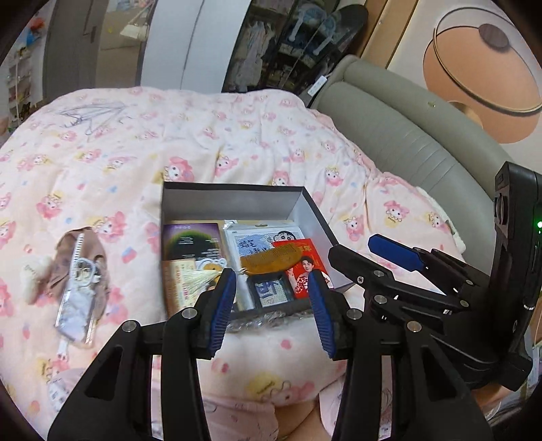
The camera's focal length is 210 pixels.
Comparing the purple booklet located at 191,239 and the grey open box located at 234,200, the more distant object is the grey open box.
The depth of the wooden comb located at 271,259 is 373 millimeters.
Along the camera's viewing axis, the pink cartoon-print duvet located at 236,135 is 730 millimeters out.
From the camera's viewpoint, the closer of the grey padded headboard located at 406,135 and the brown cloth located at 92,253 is the brown cloth.
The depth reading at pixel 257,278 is 338 millimeters.
